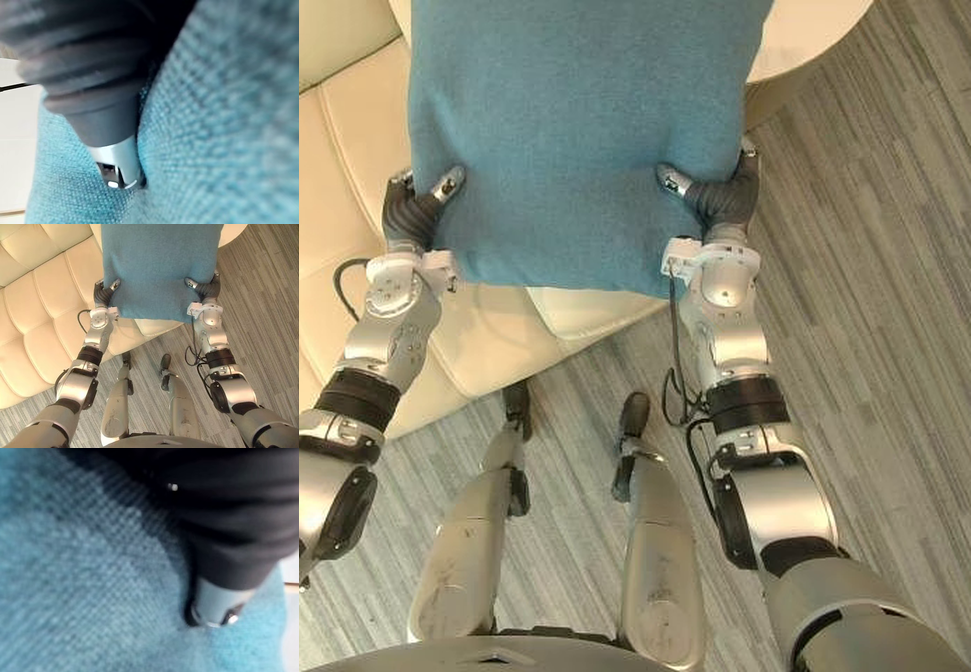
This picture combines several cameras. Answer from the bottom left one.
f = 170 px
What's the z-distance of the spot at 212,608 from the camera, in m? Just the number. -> 0.086
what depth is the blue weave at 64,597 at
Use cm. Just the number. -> 5.8
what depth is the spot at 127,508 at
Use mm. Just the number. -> 62
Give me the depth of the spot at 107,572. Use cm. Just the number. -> 6.8
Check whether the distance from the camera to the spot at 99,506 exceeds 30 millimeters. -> Yep
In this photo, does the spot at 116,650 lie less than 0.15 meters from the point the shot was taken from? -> Yep
